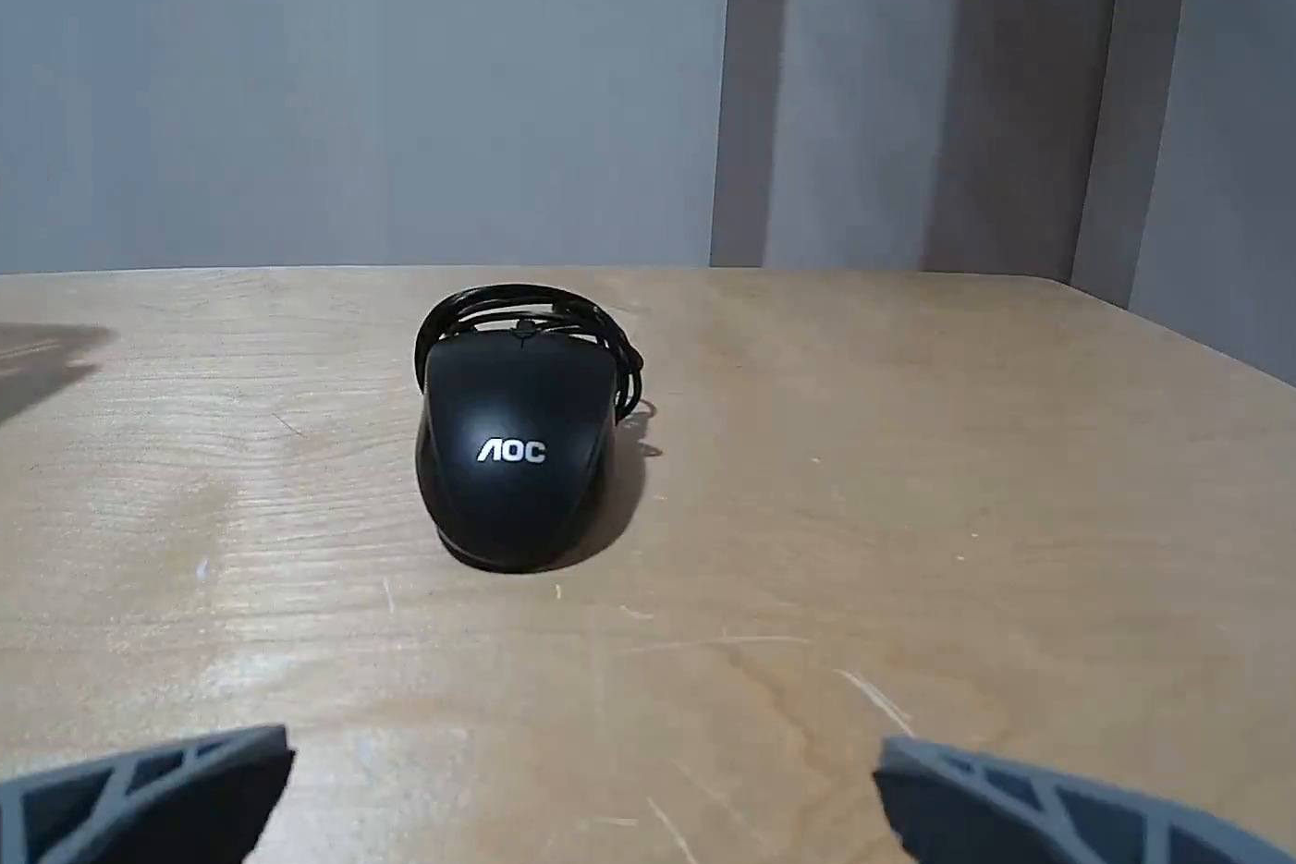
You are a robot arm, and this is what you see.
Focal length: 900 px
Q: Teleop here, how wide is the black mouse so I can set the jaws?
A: 53 millimetres
